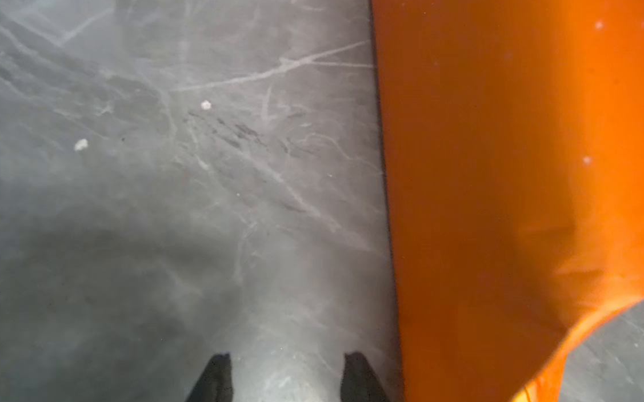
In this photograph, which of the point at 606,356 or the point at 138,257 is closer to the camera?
the point at 138,257

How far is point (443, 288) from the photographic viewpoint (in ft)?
0.42

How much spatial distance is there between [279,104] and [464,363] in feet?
0.32

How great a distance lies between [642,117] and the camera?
0.317 ft

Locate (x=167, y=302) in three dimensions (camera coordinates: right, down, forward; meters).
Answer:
(-0.047, 0.028, 0.116)

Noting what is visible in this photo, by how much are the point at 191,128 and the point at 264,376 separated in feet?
0.26

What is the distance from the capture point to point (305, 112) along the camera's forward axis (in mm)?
145

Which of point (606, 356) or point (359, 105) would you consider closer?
point (359, 105)

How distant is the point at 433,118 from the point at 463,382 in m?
0.08

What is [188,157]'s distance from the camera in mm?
122

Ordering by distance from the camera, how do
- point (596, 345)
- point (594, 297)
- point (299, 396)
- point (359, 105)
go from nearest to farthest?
1. point (594, 297)
2. point (299, 396)
3. point (359, 105)
4. point (596, 345)

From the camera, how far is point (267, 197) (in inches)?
5.30

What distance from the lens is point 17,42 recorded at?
10.0 cm

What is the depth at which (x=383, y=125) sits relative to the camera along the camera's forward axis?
15.7 centimetres

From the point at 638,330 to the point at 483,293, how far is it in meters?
0.19

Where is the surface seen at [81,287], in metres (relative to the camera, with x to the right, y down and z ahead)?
(-0.068, 0.022, 0.105)

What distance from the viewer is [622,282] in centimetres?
9.3

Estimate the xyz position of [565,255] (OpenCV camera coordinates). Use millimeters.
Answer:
(56, 11, 96)

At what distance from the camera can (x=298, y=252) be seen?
0.455 ft

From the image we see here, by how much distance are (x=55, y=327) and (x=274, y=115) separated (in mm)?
90

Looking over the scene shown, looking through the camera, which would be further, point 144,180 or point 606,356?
point 606,356

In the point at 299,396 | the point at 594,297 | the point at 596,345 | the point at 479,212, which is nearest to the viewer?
the point at 594,297

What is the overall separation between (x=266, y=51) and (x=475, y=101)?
75 millimetres
